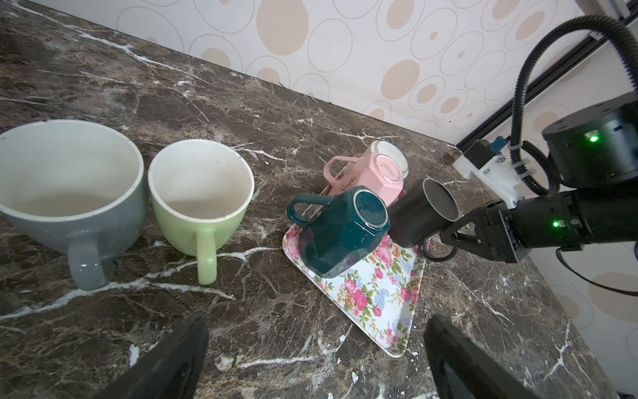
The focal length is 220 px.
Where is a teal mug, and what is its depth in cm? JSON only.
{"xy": [342, 234], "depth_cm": 24.2}
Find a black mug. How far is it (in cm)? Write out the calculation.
Location: (414, 220)
Edges: (403, 246), (455, 202)
Size in the image = sqrt((455 - 403)**2 + (246 - 202)**2) = 68 px
Physical size ~ 11.0 cm
Depth = focal length * physical size / size in the image = 220 * 11.0 / 68 = 35.6 cm
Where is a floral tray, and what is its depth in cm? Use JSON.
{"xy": [379, 304], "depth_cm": 32.5}
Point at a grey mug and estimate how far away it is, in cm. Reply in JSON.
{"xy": [68, 193], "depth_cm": 19.7}
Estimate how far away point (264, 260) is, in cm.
28.7
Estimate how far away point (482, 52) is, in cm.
58.1
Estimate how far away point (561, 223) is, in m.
0.238
